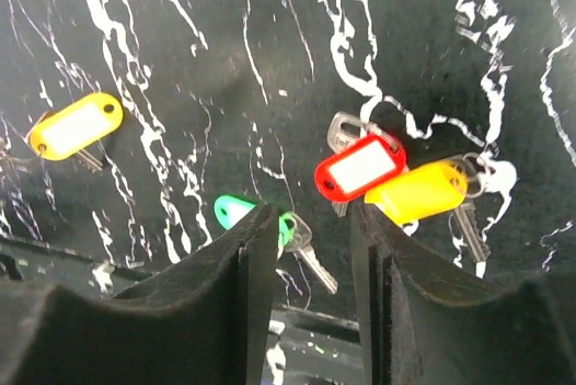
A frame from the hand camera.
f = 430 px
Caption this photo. Gripper above colourful tagged keys
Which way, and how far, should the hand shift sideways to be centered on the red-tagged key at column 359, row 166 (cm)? 2.5 right
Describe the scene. Several keys with plastic tags in yellow, red and green lie on a dark surface with white, marble-like veins. Two dark gripper fingers reach in from the bottom of the photo, close to the green tag.
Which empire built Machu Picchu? The Inca Empire
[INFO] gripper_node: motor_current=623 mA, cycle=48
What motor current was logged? The logged motor current was 623 mA.
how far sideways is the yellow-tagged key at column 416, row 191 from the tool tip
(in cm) 4.8 right
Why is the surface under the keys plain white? It isn't plain white; it's dark with white veins running through it.
